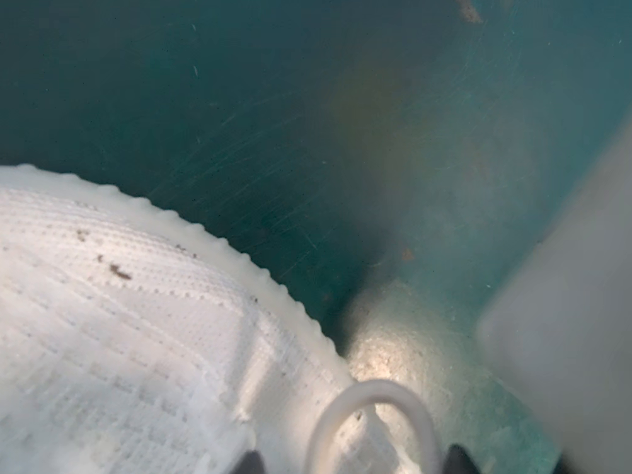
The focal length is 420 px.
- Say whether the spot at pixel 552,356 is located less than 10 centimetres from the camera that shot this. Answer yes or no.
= Yes.
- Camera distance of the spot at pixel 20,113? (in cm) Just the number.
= 12.8
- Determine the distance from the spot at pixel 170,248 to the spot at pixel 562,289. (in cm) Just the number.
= 9.3
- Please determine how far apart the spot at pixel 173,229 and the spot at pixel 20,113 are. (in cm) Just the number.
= 5.5
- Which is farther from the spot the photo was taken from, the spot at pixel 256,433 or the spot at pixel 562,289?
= spot at pixel 256,433
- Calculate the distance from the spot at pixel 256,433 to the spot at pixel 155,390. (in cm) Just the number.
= 2.8
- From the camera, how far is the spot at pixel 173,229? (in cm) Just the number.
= 12.1
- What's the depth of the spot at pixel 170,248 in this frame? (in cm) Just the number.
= 11.6
